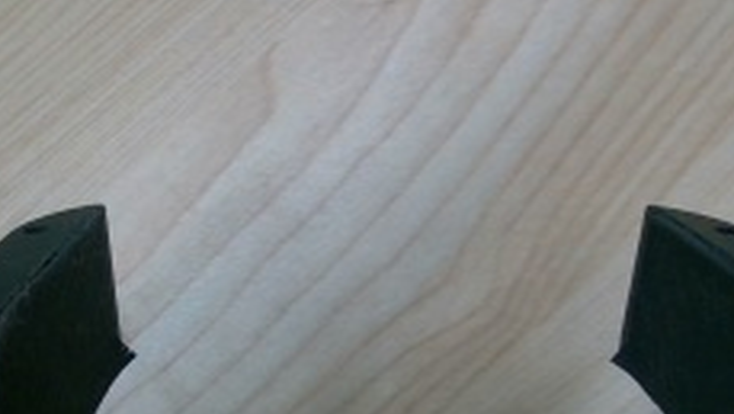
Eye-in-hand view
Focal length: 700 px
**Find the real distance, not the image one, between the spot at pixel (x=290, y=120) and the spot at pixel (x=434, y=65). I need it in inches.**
1.3 inches

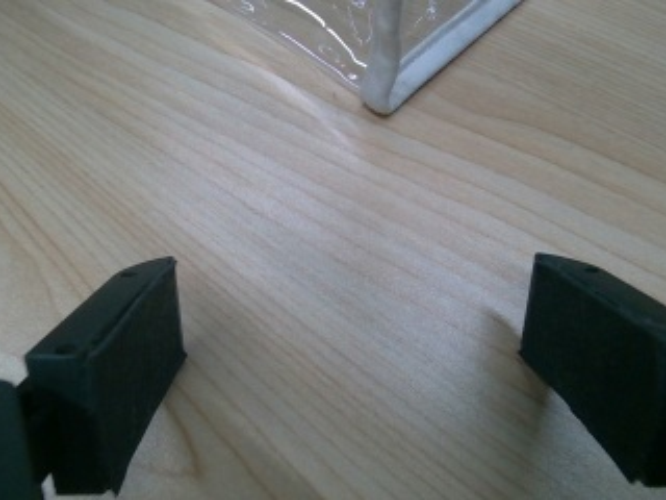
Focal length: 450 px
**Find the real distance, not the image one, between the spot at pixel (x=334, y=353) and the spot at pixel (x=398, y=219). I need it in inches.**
1.6 inches

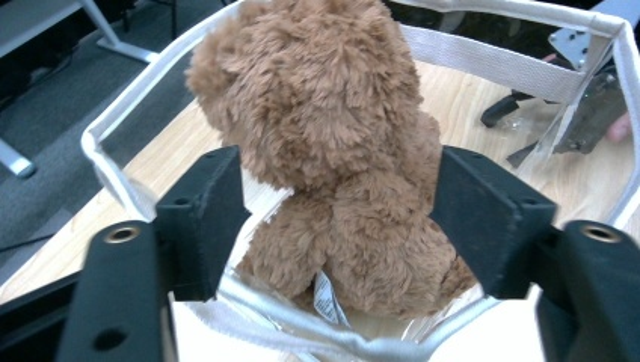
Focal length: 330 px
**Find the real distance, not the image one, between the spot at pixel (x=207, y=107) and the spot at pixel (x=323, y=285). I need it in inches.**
5.6 inches

